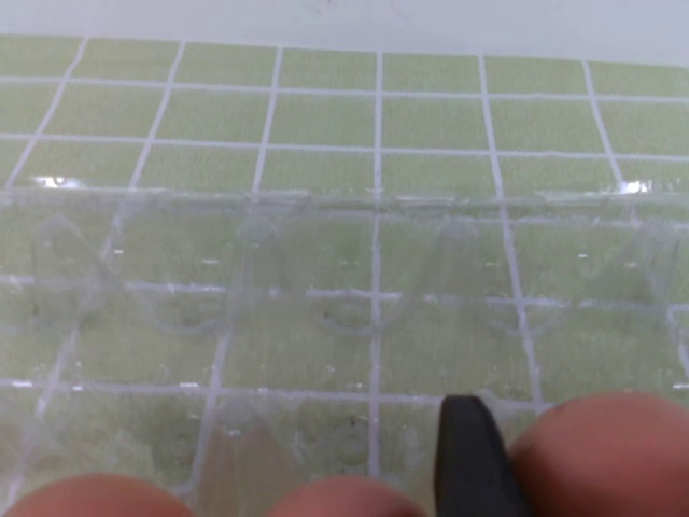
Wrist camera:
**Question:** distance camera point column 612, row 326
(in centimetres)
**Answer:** Close to 22.5cm.

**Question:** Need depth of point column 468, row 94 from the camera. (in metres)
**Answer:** Close to 0.311m.

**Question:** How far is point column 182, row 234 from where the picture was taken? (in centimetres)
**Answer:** Its depth is about 24.6cm.

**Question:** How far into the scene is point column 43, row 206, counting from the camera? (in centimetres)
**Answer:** I'd say 25.2cm.

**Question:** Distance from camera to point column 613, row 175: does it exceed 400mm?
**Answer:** no

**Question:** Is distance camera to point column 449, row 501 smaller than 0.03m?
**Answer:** no

